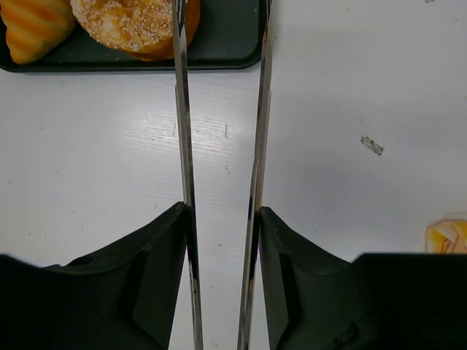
- Going by the photo, to move the dark tray at x=227, y=40 to where the bread at x=135, y=25 is, would you go right or left?
- Left
- If the bread at x=135, y=25 were picked up and set down at the striped roll at x=33, y=25, which way would it have moved across the image: left or right?
- Left
